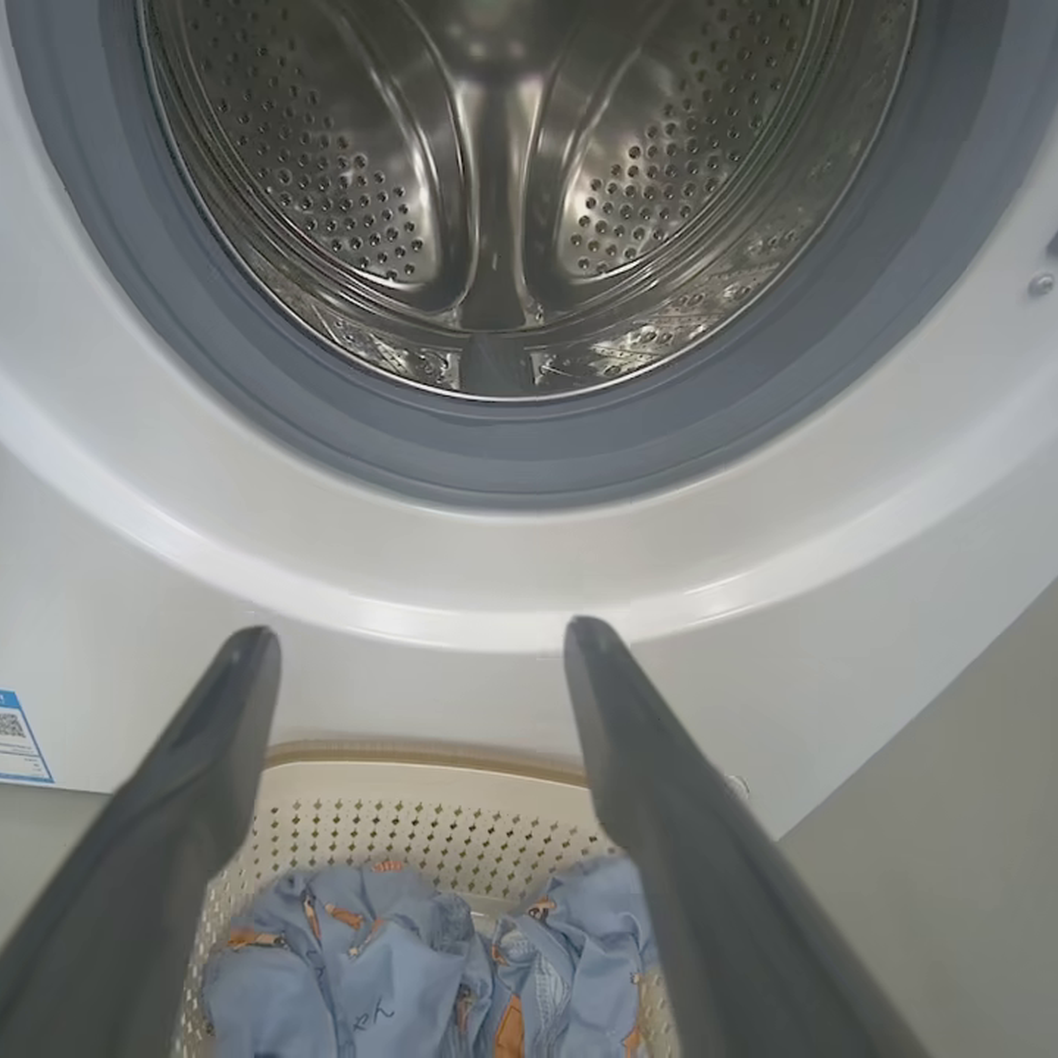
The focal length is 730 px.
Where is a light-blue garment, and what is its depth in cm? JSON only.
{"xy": [347, 972], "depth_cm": 35.9}
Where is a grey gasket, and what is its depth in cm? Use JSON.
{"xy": [609, 445], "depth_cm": 30.9}
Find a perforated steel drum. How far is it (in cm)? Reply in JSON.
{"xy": [517, 181], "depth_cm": 52.3}
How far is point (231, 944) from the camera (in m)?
0.401
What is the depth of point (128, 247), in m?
0.242
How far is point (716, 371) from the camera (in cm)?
31.2
